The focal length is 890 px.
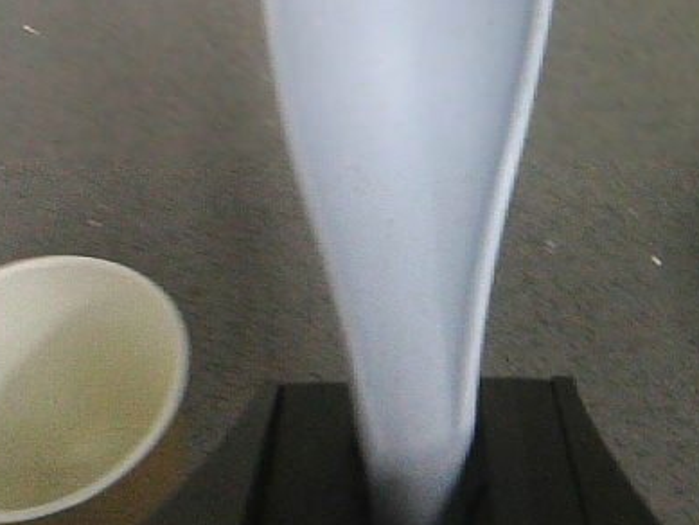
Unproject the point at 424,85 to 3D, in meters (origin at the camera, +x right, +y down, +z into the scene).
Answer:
(0.009, -0.021, 0.102)

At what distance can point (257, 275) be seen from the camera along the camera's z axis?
46.4 centimetres

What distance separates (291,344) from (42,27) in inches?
10.81

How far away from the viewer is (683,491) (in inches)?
15.80

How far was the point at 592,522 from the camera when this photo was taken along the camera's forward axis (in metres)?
0.08

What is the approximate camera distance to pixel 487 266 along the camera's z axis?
0.10 m

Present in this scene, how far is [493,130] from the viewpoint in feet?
0.32

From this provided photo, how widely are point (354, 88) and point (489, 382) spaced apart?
38 millimetres

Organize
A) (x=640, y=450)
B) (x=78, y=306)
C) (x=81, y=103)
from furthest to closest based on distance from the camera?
(x=81, y=103) > (x=640, y=450) > (x=78, y=306)

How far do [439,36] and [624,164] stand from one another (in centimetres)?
43.4

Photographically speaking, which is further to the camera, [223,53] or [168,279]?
[223,53]

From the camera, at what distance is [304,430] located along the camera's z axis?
0.10 metres

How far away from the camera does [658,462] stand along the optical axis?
0.41 meters

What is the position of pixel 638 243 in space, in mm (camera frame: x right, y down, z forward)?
(158, -10, 476)

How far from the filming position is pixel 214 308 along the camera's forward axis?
1.487 ft

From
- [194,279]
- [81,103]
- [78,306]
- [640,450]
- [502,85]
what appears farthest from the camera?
[81,103]

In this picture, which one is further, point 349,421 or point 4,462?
point 4,462

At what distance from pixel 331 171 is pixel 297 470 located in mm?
32

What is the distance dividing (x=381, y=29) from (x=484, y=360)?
35.0 cm

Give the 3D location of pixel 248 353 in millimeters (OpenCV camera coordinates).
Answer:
(-48, 44, 439)

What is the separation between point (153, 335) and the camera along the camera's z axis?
0.32 metres

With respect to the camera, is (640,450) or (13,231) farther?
(13,231)

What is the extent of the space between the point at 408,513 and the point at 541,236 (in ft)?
1.29
